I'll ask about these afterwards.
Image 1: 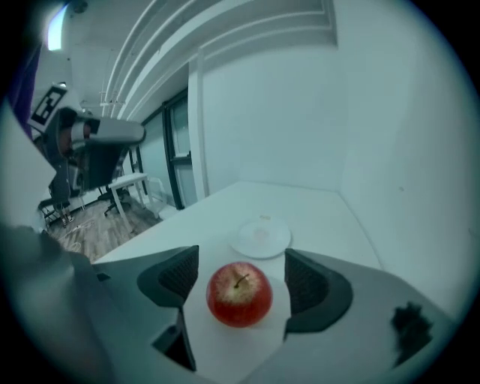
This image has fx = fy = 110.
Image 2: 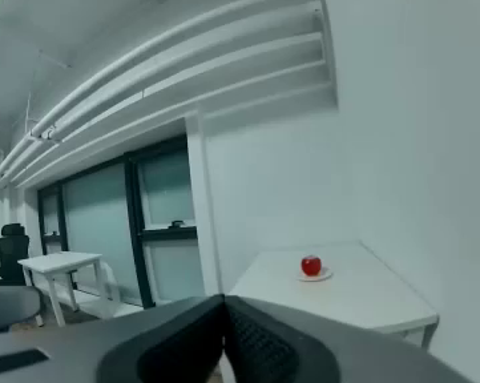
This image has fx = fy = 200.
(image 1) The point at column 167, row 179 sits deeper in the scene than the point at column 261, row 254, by 1.550 metres.
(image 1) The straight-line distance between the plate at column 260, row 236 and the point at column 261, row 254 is 0.053 metres.
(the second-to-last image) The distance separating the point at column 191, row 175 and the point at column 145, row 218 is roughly 1.264 metres.
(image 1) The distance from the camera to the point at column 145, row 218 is 1.625 metres.
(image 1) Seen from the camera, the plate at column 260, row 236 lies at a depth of 0.269 metres.
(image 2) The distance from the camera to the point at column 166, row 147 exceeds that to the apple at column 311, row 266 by 1.077 metres.
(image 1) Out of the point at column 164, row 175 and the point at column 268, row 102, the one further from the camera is the point at column 164, row 175.
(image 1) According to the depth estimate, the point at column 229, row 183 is 0.830 metres from the camera.
